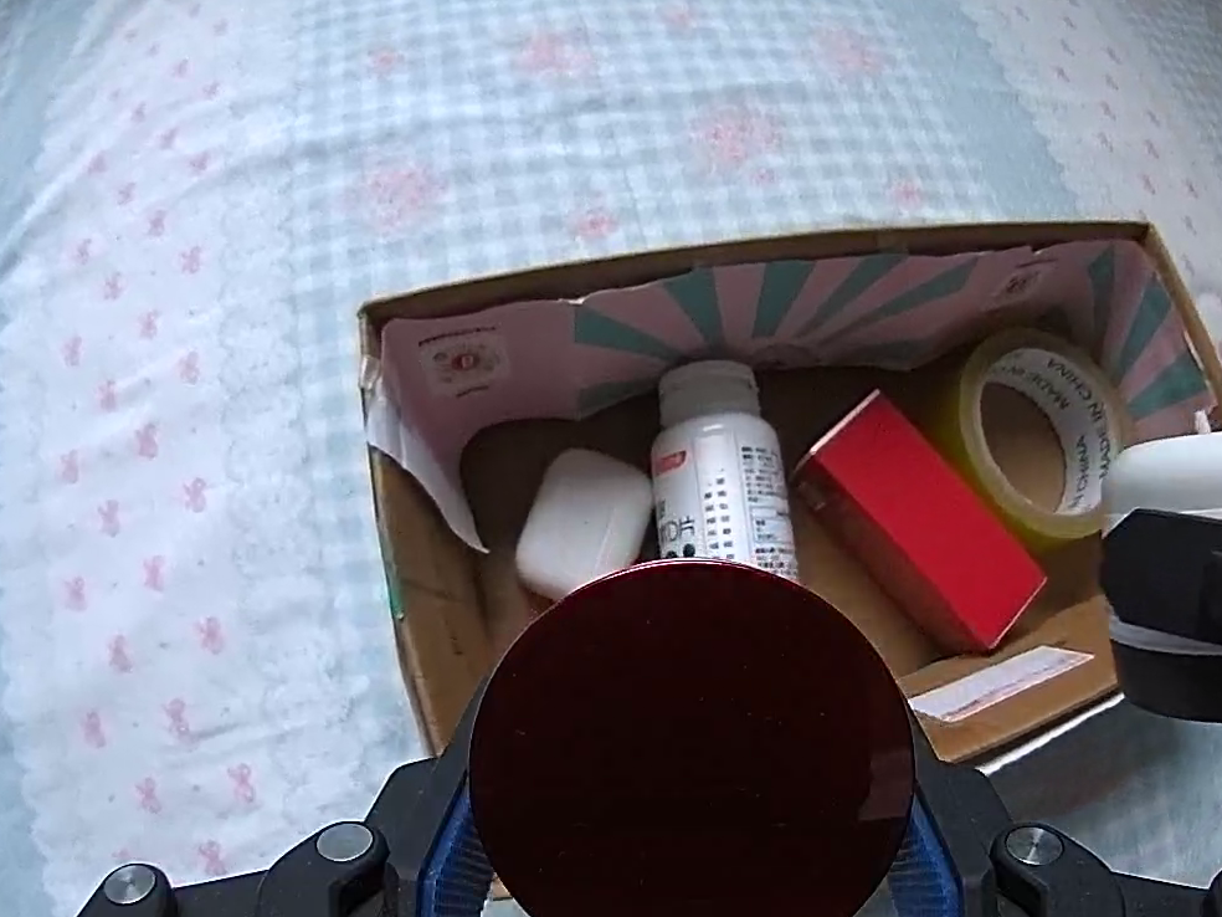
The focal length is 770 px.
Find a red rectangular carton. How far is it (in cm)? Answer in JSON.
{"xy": [923, 520], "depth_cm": 27.3}
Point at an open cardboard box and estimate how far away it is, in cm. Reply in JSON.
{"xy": [442, 671], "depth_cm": 19.6}
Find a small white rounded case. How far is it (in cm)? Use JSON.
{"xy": [576, 520], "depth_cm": 27.0}
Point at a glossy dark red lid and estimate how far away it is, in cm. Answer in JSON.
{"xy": [688, 768], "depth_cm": 7.9}
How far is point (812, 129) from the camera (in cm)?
35.3
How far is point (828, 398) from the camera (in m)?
0.31
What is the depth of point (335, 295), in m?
0.30
